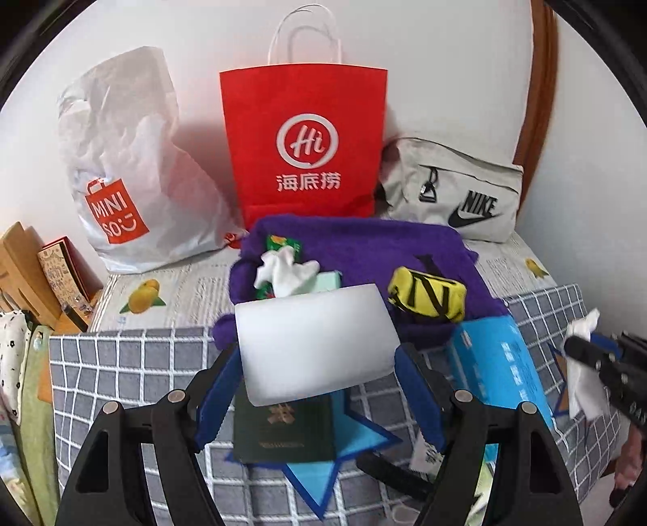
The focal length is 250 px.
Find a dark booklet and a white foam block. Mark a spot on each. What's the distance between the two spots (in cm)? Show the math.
Dark booklet: pixel (293, 431), depth ≈ 15.8 cm
White foam block: pixel (304, 346), depth ≈ 11.5 cm
Gap across the image ≈ 8.1 cm
Depth gap = 15.8 - 11.5 = 4.3 cm
Straight-line distance = sqrt(gap across the image^2 + depth gap^2) = sqrt(8.1^2 + 4.3^2) = 9.2 cm
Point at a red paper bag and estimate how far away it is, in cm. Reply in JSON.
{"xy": [304, 126], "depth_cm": 29.1}
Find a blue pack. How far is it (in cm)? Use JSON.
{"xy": [488, 355], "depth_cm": 20.3}
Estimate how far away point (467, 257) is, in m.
0.340
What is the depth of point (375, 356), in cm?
11.6
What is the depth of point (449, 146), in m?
0.342
